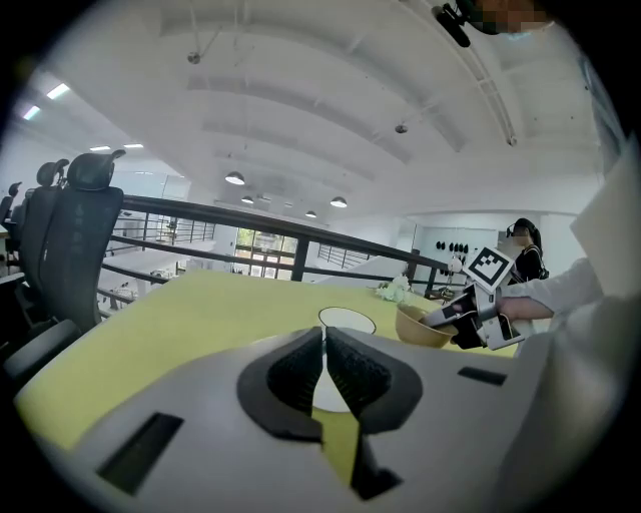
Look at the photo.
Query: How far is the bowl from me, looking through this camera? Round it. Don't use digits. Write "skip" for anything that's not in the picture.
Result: Nineteen centimetres.
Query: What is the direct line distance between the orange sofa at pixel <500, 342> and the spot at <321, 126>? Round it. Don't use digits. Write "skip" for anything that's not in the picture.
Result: skip
